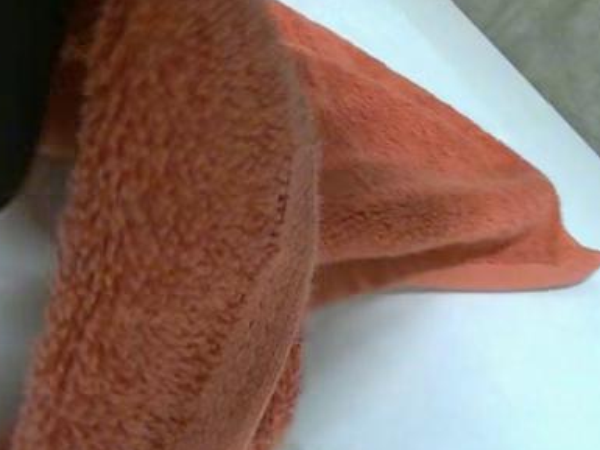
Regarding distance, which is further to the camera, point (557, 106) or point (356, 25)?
point (557, 106)

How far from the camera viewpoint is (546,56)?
0.594 metres

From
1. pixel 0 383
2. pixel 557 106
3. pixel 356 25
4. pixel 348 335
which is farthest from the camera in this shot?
pixel 557 106

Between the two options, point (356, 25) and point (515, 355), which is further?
point (356, 25)

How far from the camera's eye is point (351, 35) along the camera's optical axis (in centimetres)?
39.4

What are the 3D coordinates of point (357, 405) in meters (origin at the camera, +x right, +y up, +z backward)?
(0.018, -0.056, -0.197)

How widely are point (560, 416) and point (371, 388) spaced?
0.102 metres

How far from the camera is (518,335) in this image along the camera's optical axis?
274mm

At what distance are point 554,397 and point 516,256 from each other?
2.78 inches

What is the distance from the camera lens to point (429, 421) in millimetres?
212

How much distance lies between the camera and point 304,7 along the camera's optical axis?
37.8 centimetres

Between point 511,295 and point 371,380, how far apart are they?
0.117 metres

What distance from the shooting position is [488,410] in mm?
233

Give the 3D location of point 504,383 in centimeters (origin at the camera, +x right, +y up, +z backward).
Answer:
(8.2, -6.3, -24.7)

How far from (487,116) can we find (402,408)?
0.970 ft

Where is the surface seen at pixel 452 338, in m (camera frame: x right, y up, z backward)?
(0.061, -0.045, -0.247)

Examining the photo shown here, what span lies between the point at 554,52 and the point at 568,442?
452 millimetres

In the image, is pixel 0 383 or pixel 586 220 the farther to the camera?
pixel 586 220

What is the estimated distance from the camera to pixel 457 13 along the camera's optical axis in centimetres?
61.2

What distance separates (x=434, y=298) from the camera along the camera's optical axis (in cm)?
25.5

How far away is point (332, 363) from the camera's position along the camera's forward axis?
0.203 m

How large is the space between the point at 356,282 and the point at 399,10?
336 millimetres

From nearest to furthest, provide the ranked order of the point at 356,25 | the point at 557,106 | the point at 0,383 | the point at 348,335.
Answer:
1. the point at 0,383
2. the point at 348,335
3. the point at 356,25
4. the point at 557,106
